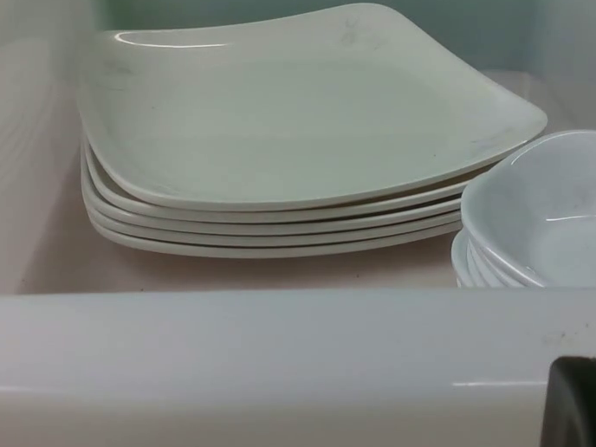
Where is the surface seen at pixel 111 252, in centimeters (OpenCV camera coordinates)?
(-9.6, 1.5, 40.7)

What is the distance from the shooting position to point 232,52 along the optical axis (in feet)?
1.807

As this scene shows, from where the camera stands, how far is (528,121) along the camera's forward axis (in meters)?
0.425

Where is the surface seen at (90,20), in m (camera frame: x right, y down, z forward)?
(-0.146, -0.143, 0.553)

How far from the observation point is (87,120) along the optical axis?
44.0cm

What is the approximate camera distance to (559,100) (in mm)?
561

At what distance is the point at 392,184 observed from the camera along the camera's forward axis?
375 mm

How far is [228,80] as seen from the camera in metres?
0.524

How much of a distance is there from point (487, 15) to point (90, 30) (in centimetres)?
29.4

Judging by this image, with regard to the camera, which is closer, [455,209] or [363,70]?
[455,209]

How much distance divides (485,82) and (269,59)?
0.154 metres

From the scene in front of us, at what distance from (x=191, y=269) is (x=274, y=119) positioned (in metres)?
0.132

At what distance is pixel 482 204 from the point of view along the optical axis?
13.59 inches

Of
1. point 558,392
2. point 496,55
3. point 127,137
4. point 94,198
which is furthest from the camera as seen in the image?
point 496,55

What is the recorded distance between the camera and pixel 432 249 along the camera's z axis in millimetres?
406

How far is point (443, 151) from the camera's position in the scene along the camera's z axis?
438 mm

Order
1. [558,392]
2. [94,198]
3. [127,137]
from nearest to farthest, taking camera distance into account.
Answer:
[558,392], [94,198], [127,137]

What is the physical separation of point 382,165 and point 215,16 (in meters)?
0.237

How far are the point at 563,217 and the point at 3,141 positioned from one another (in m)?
0.271

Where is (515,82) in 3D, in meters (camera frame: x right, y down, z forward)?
(0.169, -0.109, 0.601)

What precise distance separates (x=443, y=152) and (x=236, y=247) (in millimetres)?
140

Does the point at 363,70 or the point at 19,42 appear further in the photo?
the point at 363,70

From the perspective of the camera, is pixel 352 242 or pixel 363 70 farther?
pixel 363 70
